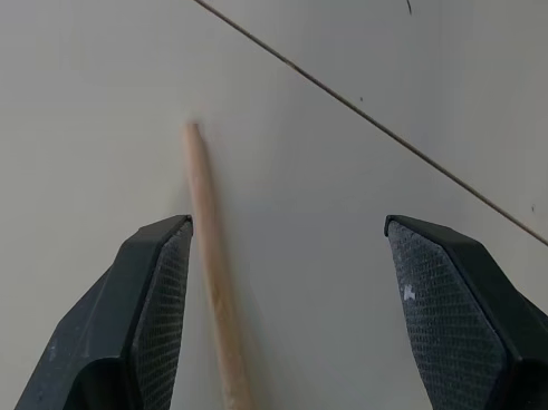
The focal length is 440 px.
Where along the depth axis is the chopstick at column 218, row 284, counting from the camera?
11.5 centimetres
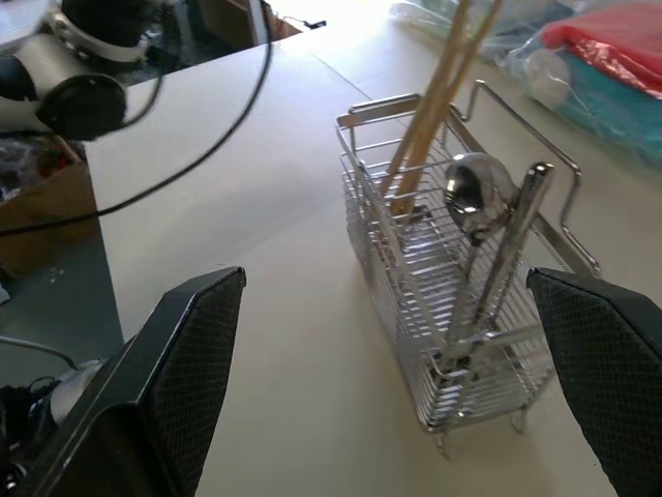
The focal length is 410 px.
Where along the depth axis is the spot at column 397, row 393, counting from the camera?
30.1 centimetres
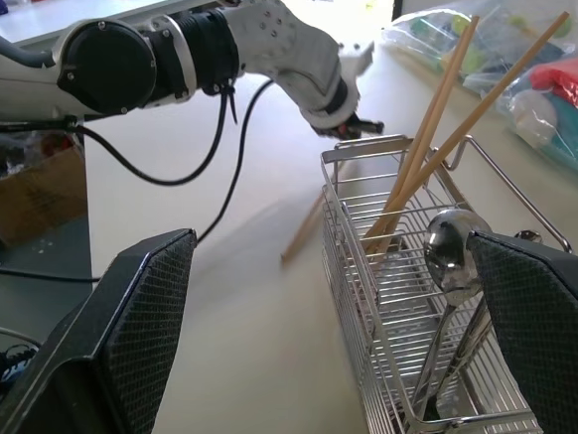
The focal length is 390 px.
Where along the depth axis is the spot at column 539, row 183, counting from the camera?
47.1 centimetres
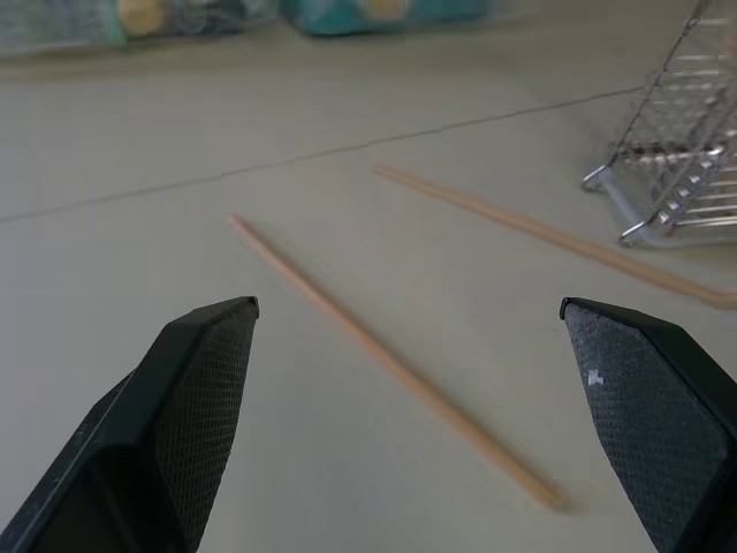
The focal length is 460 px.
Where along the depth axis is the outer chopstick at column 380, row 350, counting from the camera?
22.2 centimetres
